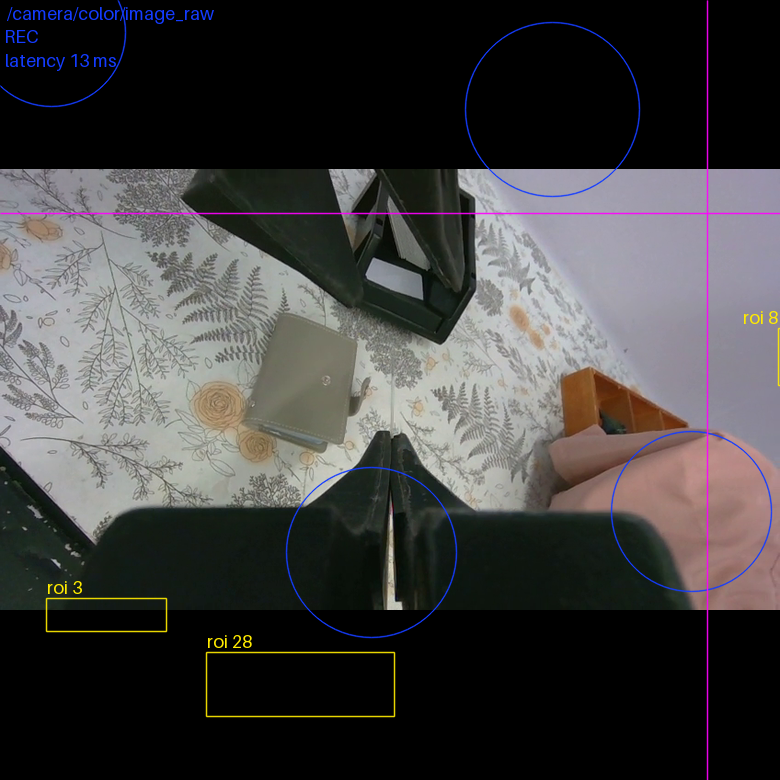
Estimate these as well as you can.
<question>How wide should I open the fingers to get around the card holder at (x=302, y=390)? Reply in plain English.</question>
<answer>Probably around 8.0 centimetres.</answer>
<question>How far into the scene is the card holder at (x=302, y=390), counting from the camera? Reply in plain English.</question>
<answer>The depth is 32.7 centimetres.</answer>
